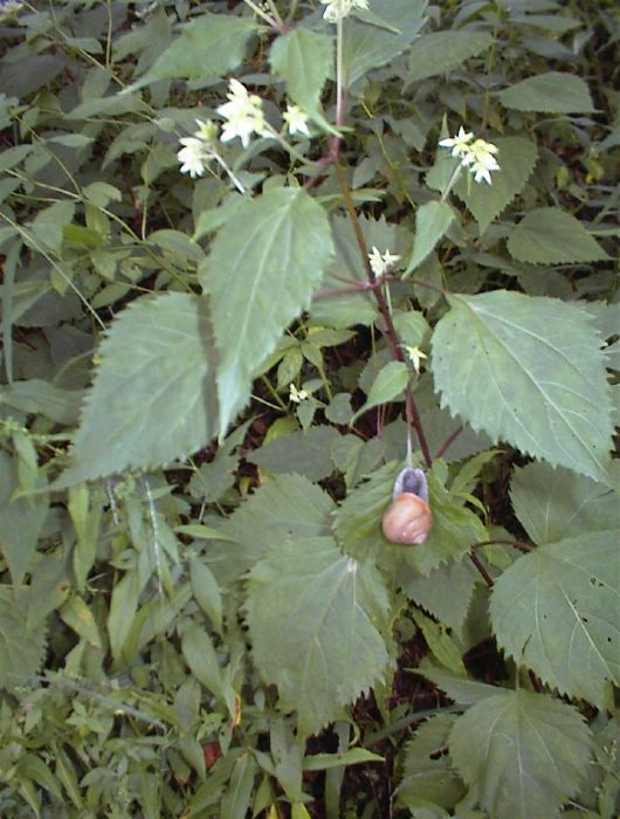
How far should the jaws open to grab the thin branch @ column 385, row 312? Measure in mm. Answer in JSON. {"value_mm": 4}
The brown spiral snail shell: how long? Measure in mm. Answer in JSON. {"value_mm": 30}
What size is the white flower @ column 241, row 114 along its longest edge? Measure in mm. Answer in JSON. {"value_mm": 25}
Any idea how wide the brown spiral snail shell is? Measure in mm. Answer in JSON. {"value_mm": 17}
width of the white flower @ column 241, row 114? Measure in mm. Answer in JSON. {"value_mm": 16}
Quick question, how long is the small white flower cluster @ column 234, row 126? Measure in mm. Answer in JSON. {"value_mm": 48}
